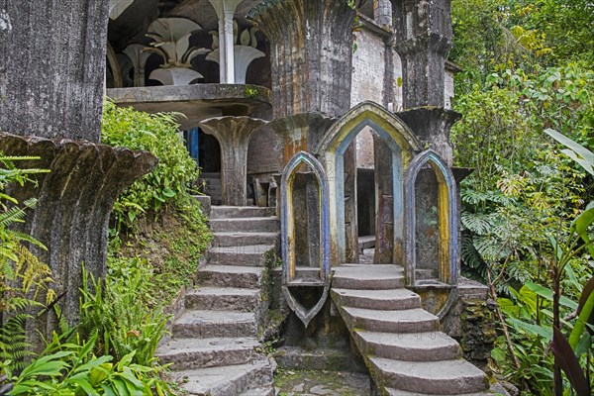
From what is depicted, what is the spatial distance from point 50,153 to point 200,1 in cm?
1057

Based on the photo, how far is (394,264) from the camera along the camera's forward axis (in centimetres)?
547

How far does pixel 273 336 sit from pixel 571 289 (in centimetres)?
373

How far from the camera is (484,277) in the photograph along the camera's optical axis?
7867 mm

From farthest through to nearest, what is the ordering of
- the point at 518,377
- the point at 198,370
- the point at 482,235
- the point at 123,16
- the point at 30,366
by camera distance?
the point at 123,16 → the point at 482,235 → the point at 518,377 → the point at 198,370 → the point at 30,366

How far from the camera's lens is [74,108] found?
2.56 meters

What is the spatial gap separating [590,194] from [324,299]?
6.76 m

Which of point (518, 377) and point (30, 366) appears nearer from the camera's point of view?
point (30, 366)

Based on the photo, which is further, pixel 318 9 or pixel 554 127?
pixel 554 127

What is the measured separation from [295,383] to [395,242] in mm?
2101

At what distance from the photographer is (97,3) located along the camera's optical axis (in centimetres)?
271

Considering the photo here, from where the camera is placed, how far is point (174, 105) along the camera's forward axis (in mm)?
10430

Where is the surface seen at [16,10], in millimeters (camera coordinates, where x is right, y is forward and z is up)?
(-1507, 2336, 1007)

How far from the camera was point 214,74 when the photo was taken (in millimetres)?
14102

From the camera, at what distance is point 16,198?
2279 mm

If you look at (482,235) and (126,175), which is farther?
(482,235)

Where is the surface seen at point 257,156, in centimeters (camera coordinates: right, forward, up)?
(-109, 1215, 115)

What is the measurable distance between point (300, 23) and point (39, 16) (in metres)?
3.94

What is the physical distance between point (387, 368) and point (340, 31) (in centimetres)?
442

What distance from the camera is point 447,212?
478 centimetres

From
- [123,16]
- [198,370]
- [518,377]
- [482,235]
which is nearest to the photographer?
[198,370]

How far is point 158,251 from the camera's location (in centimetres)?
452

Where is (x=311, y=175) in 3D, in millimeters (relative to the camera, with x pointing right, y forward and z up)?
(176, 5324, 273)
